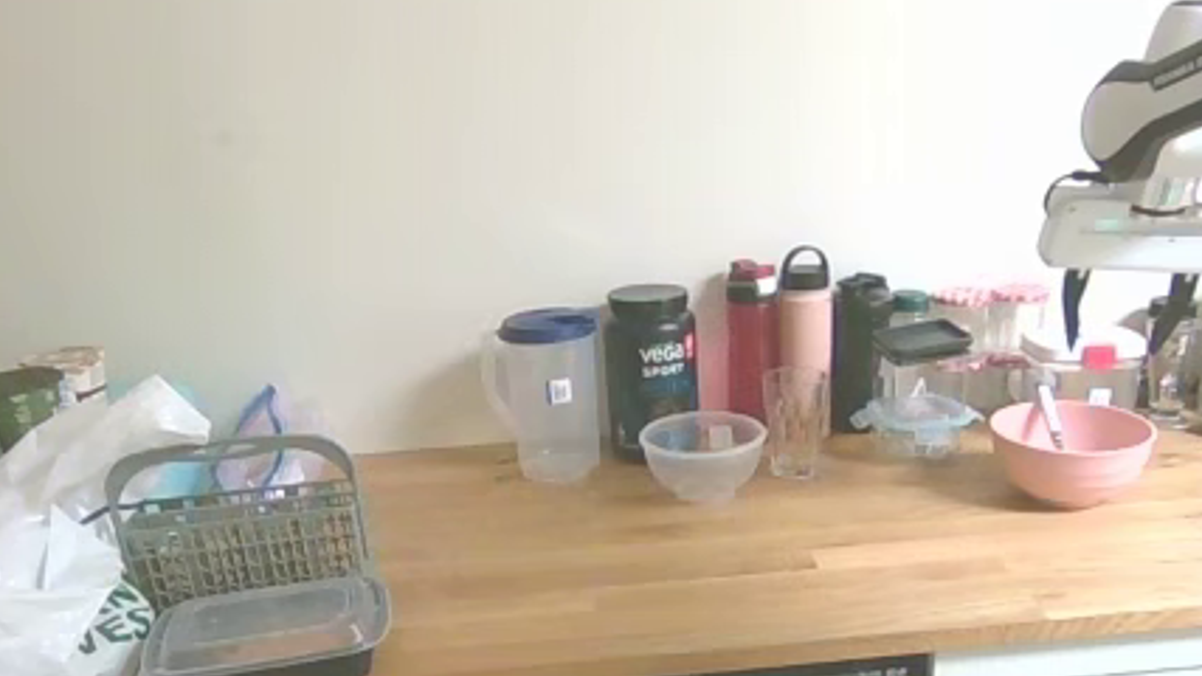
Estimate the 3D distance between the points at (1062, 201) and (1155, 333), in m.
0.193
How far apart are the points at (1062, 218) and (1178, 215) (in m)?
0.106
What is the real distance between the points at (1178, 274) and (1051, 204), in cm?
15.3
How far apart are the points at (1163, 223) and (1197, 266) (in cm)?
6.0
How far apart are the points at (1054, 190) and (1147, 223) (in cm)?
9.7
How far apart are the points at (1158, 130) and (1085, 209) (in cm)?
19.8
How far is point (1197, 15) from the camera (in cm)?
95.3
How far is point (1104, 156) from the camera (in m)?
0.934
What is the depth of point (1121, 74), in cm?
91.0
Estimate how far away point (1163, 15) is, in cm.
98.3
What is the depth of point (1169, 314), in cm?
114.0
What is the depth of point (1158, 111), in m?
0.873
